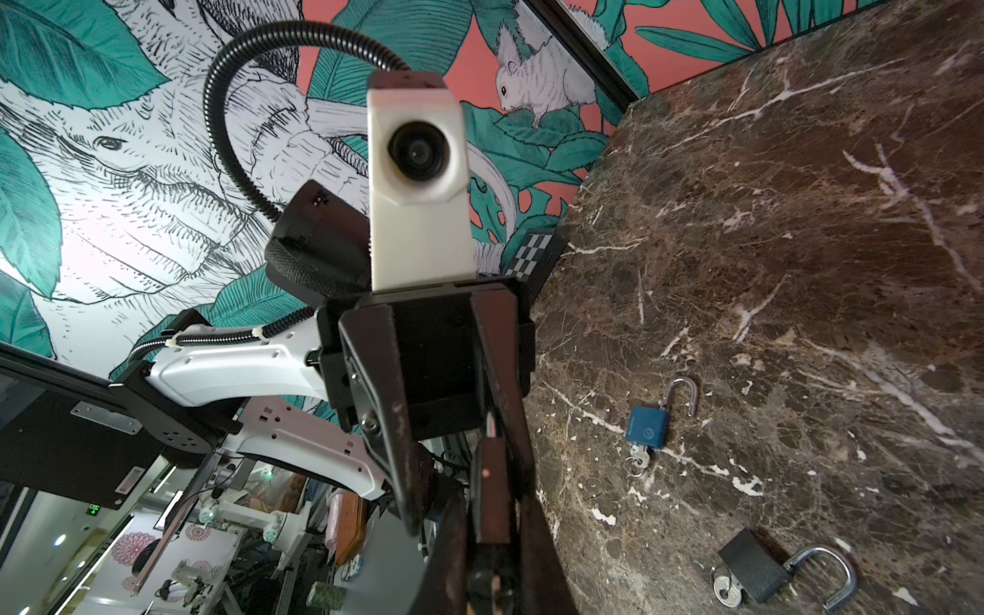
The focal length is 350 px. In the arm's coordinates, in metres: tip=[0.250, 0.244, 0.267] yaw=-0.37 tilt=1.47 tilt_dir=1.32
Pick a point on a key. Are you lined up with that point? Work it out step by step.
Key: pixel (637, 462)
Spot straight below the gripper: below the picture
Error right in the picture ~ -0.064 m
Error up in the picture ~ 0.151 m
Picture right, in the arm's axes = (cos(yaw), sin(yaw)) = (cos(-0.37), sin(-0.37)) = (0.932, -0.362)
Picture up, in the arm's axes = (-sin(yaw), cos(yaw)) = (0.362, 0.932)
Move = error right * picture right + error up * picture up = -0.064 * (0.932, -0.362) + 0.151 * (0.362, 0.932) = (-0.005, 0.164) m
Target = tip + move = (0.250, 0.244) + (-0.005, 0.164) = (0.245, 0.408) m
Length of the move = sqrt((-0.005)**2 + 0.164**2) = 0.164 m
Lined up (within 0.02 m)? 0.164 >= 0.02, so no
